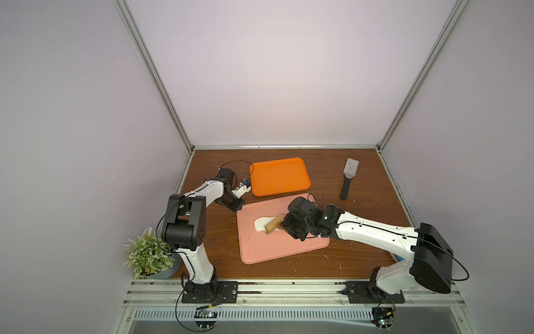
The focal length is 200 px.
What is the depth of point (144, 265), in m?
0.673
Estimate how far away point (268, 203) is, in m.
0.983
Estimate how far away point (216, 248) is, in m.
0.864
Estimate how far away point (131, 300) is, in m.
0.743
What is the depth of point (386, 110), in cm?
108.2
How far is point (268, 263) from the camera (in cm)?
81.5
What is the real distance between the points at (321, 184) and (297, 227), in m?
0.433
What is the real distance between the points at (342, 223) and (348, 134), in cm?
78.1
